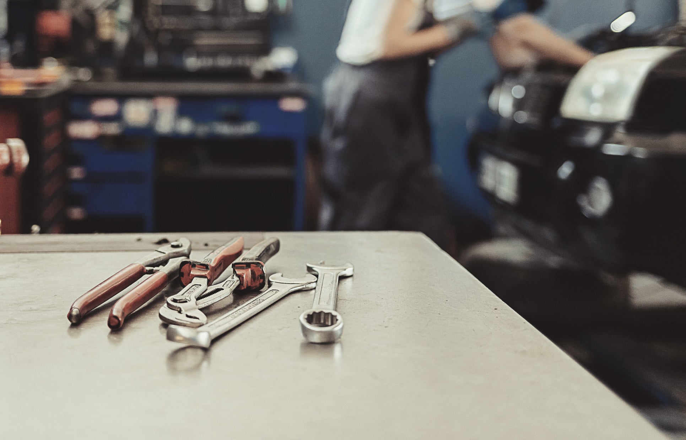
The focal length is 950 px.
The span of the dark work trousers from edge to edge is 0.41 m.
